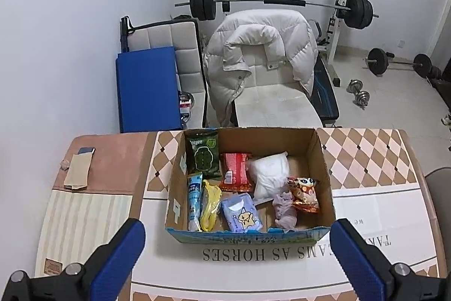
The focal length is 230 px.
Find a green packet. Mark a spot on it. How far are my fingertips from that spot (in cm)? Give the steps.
Where the fingertips would meet: at (234, 213), depth ≈ 13.1 cm
Green packet: at (204, 140), depth ≈ 53.5 cm
Forward = object depth - fingertip depth = 53.5 - 13.1 = 40.4 cm
Right of the fingertips ≈ -7.3 cm
Down from the fingertips ≈ -6.2 cm
Total distance = √(forward² + right² + down²) = √(40.4² + (-7.3)² + (-6.2)²) = 41.5 cm
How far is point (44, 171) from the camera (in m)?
0.53
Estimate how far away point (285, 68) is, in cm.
112.9
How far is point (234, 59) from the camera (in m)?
1.02
